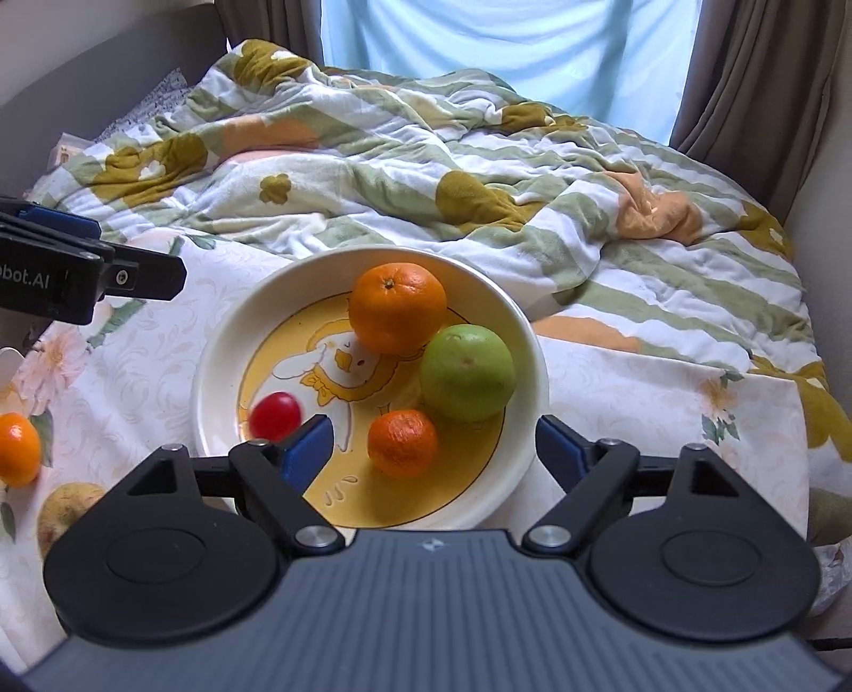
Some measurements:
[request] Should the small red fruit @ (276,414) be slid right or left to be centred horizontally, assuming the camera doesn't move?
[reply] Right
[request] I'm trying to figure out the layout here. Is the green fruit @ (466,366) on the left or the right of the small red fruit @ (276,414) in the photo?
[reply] Right
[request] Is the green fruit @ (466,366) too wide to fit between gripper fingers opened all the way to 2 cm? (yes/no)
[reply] Yes
